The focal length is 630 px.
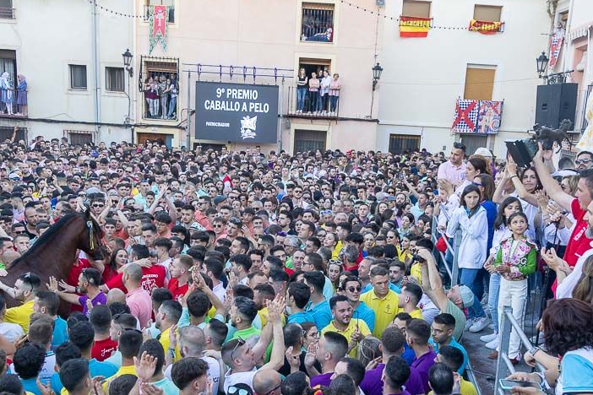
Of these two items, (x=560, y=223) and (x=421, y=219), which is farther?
(x=421, y=219)

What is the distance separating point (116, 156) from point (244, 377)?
16.1 metres

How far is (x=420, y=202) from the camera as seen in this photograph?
37.1ft

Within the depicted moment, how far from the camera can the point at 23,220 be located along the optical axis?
10.4 metres

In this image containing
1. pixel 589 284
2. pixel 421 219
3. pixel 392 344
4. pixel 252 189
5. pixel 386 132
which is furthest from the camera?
pixel 386 132

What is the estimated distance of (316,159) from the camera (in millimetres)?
20275

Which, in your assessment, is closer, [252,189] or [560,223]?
[560,223]

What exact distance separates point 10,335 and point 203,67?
68.9ft

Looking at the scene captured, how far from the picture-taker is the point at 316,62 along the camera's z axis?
84.9 feet

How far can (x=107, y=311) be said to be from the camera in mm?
5509

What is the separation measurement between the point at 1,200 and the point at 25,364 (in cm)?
784

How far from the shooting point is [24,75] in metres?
25.8

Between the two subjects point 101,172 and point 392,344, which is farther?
point 101,172

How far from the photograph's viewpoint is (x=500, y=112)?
86.6ft

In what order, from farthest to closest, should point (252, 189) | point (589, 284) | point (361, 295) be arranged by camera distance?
point (252, 189), point (361, 295), point (589, 284)

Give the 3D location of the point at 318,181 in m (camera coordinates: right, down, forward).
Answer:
(0.54, -0.39, 15.78)

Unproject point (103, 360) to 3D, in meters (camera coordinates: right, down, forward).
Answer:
(-1.59, 1.35, 5.18)

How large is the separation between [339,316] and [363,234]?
10.5 ft

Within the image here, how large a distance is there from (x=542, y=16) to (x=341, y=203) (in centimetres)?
1857

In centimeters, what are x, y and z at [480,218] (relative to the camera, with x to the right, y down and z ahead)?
(203, 23, 697)

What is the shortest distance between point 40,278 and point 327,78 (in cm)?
1894

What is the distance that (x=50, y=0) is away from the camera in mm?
25486

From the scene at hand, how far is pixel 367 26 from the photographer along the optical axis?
25236 mm
